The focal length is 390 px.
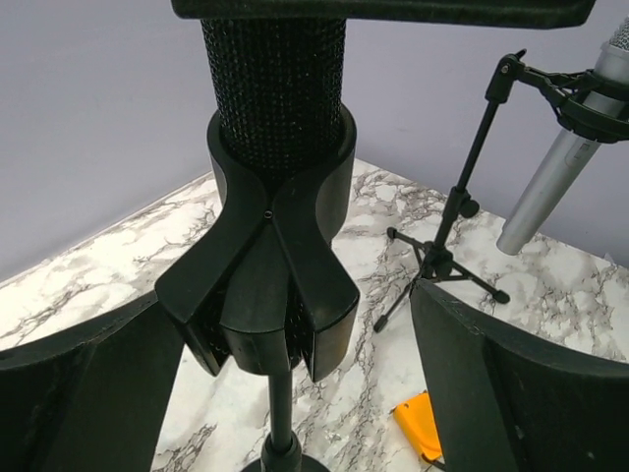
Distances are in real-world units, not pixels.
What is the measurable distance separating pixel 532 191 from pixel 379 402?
262 mm

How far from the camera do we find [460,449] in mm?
99

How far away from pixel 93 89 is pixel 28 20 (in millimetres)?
93

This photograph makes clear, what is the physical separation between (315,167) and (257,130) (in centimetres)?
2.1

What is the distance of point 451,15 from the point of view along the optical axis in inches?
2.94

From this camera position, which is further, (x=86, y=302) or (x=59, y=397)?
(x=86, y=302)

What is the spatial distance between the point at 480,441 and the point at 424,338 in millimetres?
45

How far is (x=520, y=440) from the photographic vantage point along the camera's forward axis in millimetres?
71

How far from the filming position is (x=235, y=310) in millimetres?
94

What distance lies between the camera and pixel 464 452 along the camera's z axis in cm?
9.7

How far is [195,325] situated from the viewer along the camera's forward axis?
9.4 cm

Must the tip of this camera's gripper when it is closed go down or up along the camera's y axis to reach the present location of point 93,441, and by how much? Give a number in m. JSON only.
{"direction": "down", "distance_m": 0.025}

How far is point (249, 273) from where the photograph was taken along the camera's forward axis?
0.326 feet

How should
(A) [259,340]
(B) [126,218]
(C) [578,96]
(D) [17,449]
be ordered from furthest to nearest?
(B) [126,218], (C) [578,96], (A) [259,340], (D) [17,449]

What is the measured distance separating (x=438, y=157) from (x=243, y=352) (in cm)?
70.4

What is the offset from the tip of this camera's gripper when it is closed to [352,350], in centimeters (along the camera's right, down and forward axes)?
(4.7, 10.8, 29.7)

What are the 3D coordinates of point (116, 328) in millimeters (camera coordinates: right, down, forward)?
(-49, 22, 94)

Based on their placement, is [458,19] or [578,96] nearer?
[458,19]

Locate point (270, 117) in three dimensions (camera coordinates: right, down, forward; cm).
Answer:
(-1.3, -3.5, 11.1)

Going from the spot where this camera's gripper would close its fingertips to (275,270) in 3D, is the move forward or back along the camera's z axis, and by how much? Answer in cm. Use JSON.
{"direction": "back", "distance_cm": 5.0}

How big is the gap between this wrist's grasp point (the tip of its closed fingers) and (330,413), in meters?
0.286

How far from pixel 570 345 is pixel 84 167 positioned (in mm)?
671

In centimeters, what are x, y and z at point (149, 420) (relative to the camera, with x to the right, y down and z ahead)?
(-4.9, 5.2, 11.1)

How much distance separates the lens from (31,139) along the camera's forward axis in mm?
443

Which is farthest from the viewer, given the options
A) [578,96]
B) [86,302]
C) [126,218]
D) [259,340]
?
[126,218]

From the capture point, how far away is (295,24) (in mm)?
94

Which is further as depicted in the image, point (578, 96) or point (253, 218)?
point (578, 96)
